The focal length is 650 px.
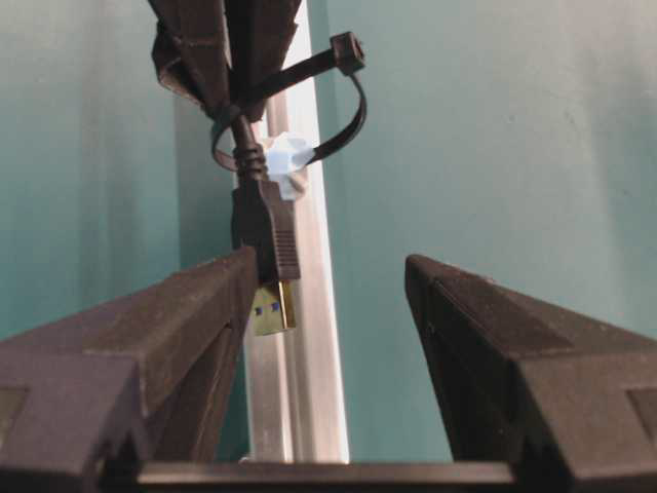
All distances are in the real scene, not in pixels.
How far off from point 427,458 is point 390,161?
10.9 centimetres

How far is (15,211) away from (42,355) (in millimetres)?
171

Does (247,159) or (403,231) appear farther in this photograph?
(403,231)

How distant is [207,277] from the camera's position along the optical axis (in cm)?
12.0

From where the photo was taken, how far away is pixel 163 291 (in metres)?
0.111

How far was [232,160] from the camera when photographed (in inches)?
7.84

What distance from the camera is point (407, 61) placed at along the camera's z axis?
10.26 inches

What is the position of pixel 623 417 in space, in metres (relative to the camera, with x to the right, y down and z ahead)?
(0.033, 0.019, 0.069)

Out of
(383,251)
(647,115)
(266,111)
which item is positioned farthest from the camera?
(647,115)

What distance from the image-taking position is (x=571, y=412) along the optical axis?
0.230ft

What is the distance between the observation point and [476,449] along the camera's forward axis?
4.39 inches

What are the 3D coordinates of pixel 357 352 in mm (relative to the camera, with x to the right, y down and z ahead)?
(14, 39, 230)

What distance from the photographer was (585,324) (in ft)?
0.301

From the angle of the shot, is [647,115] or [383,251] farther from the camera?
[647,115]

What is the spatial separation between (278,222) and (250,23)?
0.168 feet

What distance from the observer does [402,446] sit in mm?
224

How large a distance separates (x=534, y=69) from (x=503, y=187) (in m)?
0.054

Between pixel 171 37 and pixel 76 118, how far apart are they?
0.095m

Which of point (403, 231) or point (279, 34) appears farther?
point (403, 231)

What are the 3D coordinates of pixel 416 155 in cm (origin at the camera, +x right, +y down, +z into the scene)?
(3.8, -3.3, 25.1)

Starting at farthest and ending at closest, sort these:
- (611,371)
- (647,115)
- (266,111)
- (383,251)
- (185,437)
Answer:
(647,115) > (383,251) > (266,111) > (185,437) > (611,371)

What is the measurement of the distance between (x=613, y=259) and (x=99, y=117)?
20.1 cm

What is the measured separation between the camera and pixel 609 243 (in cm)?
24.9
